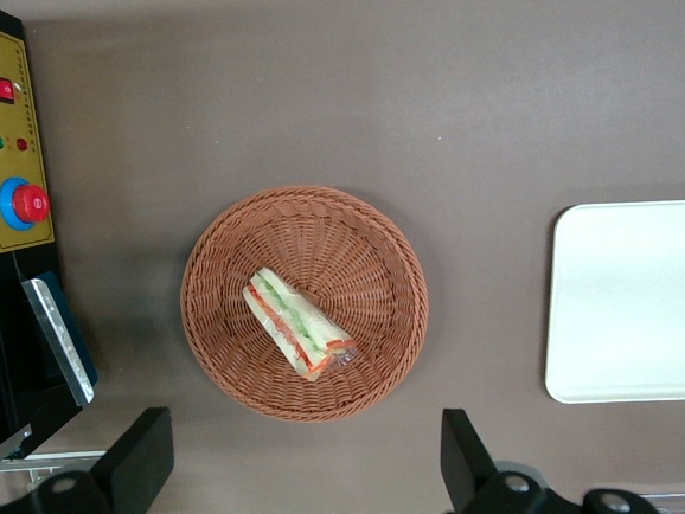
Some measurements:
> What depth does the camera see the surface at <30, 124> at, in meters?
Looks like 0.532m.
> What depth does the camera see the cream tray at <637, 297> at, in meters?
Looks like 0.579m.
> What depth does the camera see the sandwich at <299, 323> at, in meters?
Looks like 0.506m.
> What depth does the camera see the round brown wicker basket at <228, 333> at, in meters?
Looks like 0.595m.
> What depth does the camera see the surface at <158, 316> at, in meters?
Looks like 0.608m.
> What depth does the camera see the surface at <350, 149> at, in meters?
Looks like 0.554m.
